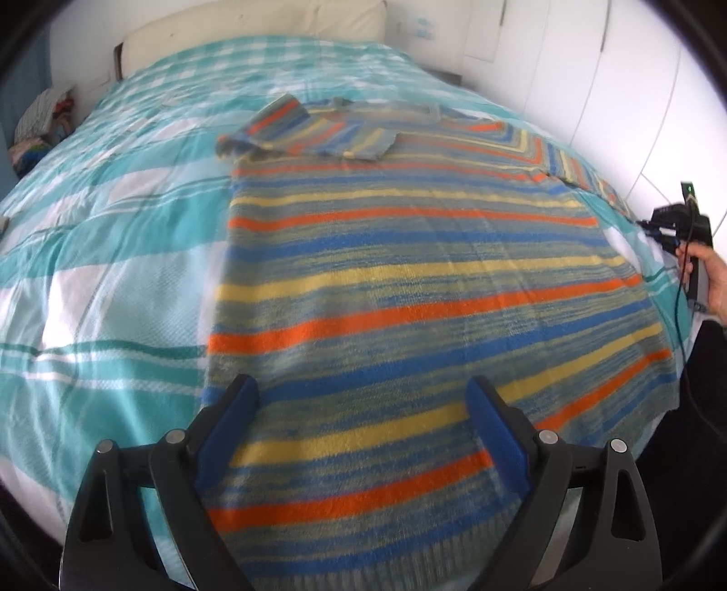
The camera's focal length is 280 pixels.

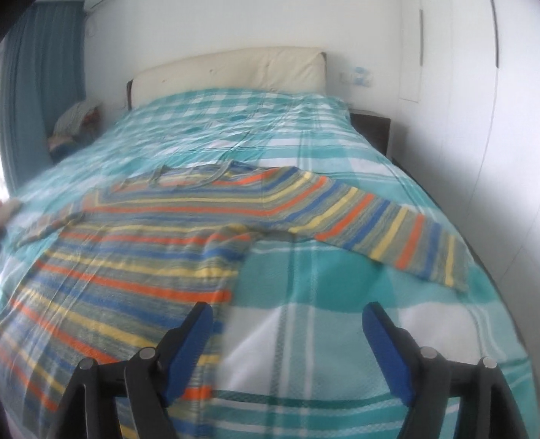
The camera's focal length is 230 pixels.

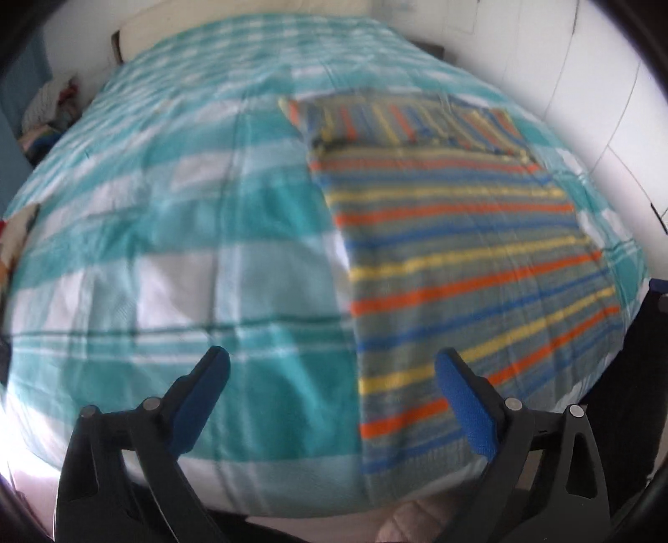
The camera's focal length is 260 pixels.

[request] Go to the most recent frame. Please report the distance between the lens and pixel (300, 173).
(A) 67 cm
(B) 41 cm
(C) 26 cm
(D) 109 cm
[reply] C
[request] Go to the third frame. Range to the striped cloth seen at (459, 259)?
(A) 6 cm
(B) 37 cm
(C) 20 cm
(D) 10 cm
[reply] C
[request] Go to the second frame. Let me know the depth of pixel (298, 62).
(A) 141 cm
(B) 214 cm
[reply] A
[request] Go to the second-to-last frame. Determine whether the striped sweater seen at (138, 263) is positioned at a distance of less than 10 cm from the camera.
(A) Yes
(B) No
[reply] B
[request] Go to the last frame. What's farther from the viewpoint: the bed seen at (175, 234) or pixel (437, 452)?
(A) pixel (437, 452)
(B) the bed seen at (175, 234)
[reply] B
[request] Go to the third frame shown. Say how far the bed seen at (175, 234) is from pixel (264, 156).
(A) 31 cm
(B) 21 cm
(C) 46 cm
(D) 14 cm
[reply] D
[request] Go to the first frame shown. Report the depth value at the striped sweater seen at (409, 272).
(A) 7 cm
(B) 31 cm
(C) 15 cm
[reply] C
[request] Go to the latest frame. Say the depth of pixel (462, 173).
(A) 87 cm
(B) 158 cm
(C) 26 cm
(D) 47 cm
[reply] C
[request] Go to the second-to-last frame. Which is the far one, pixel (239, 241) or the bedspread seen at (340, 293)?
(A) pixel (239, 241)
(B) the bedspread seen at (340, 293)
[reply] A
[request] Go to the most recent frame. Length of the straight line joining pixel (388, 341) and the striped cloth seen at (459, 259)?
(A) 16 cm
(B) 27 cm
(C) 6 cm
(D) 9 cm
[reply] D
